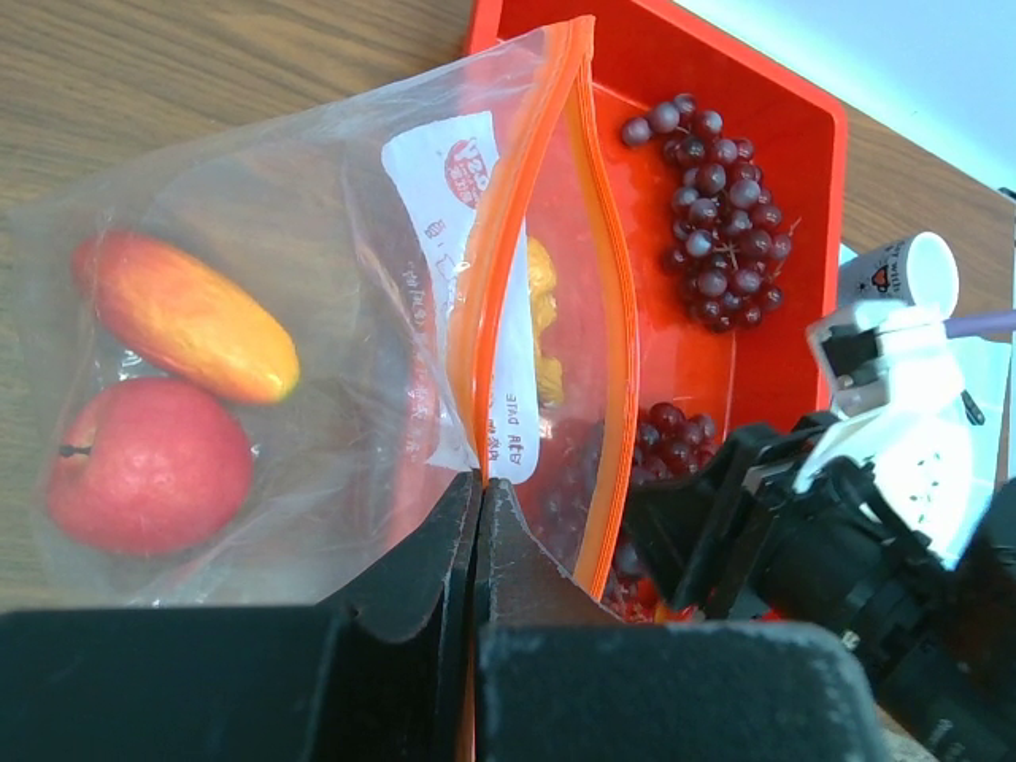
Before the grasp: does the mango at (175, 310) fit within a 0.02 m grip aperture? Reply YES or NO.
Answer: NO
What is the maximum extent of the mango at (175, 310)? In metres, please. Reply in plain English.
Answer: At full length, the mango at (175, 310) measures close to 0.126 m.
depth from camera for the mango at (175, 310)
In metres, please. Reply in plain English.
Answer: The mango at (175, 310) is at a depth of 0.263 m.
